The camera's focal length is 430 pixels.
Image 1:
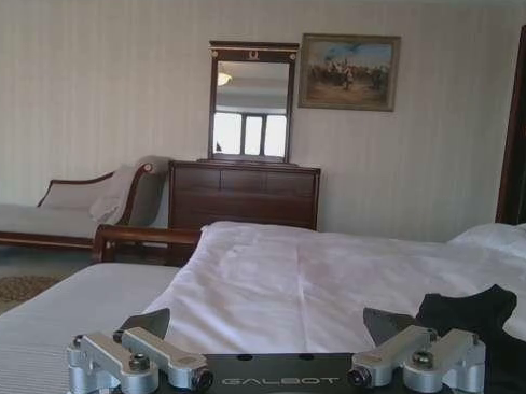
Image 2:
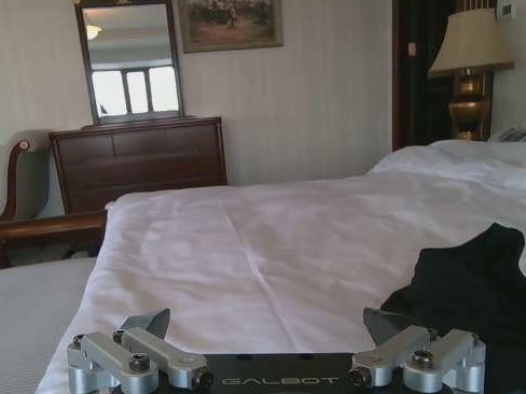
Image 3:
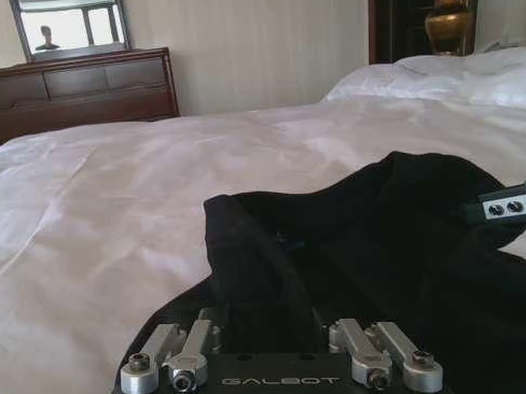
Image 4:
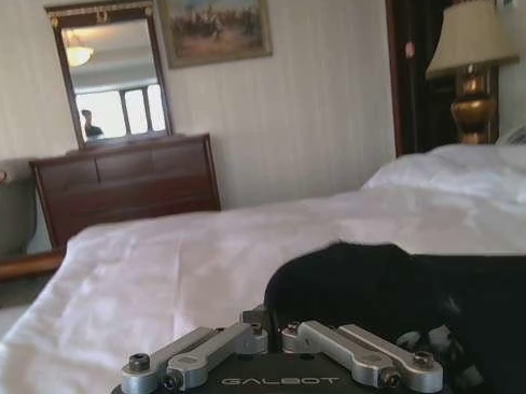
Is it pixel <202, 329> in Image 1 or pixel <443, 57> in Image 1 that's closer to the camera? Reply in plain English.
Closer: pixel <202, 329> in Image 1
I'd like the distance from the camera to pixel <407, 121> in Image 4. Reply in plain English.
About 11.3 ft.
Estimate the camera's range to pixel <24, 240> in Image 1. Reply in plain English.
It's roughly 10.0 ft from the lens.
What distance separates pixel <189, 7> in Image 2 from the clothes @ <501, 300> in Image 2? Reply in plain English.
I get 10.8 ft.
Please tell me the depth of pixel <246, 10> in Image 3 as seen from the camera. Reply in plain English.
I'd estimate 10.2 ft.
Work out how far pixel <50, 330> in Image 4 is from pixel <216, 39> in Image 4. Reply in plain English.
I get 9.5 ft.
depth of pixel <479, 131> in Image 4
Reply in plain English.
Pixel <479, 131> in Image 4 sits about 7.5 ft away.
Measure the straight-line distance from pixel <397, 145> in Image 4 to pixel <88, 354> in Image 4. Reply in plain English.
My estimate is 10.9 ft.
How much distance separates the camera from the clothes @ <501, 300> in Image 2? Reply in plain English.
It's about 1.5 ft away.
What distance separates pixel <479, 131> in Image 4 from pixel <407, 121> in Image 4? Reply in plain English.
They're about 3.9 ft apart.
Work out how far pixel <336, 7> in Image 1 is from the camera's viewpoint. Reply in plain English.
The camera is 11.8 ft from pixel <336, 7> in Image 1.
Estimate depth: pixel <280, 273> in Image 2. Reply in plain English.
Somewhere near 2.2 ft.
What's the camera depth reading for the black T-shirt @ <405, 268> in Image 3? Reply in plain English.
That's 0.8 ft.
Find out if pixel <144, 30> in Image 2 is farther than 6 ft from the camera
yes
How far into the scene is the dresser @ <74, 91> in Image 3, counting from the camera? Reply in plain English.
That's 8.3 ft.
